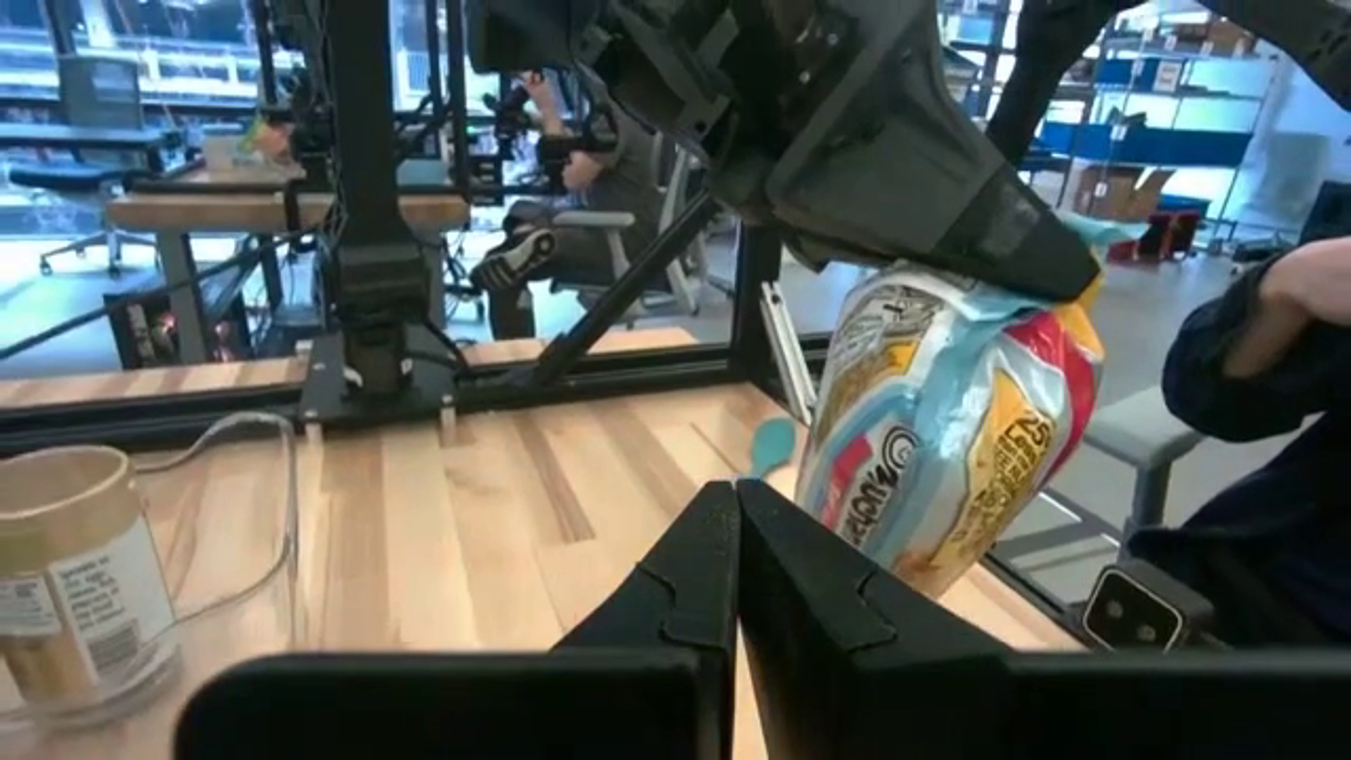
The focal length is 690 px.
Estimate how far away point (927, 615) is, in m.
0.064
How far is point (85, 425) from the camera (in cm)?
54.9
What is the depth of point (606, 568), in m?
0.432
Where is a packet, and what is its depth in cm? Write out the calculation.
Position in the image: (963, 362)
Endpoints: (820, 393), (1069, 451)
Size in pixels = sqrt((1069 - 820)^2 + (451 - 393)^2) = 256 px
True size: about 5.8 cm
Depth = focal length * true size / size in pixels = 690 * 5.8 / 256 = 15.6 cm
